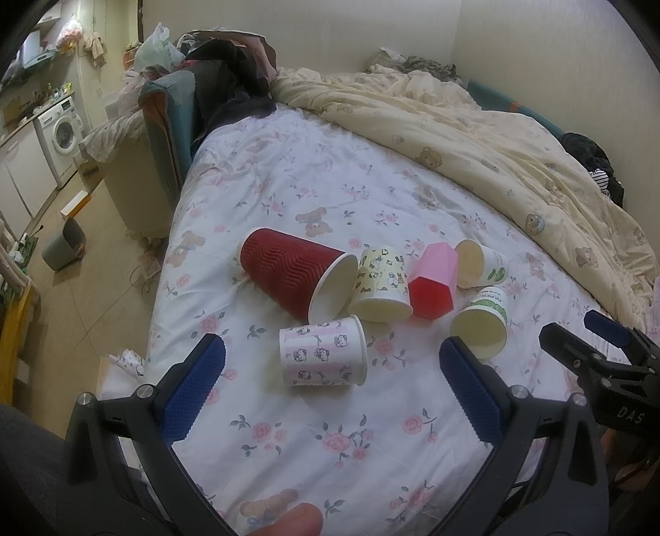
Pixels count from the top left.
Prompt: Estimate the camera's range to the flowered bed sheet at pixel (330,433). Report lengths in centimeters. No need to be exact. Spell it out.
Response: twenty centimetres

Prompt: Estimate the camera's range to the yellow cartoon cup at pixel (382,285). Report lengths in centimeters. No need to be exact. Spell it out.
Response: twenty-five centimetres

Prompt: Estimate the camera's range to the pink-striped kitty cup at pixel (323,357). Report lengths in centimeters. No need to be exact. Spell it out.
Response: twenty centimetres

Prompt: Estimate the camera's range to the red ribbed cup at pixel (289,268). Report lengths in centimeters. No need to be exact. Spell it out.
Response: twenty-five centimetres

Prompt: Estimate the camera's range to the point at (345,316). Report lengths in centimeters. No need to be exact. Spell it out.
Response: thirty centimetres

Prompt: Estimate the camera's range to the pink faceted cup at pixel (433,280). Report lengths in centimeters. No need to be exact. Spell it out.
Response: twenty-seven centimetres

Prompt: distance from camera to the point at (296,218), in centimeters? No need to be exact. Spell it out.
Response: forty centimetres

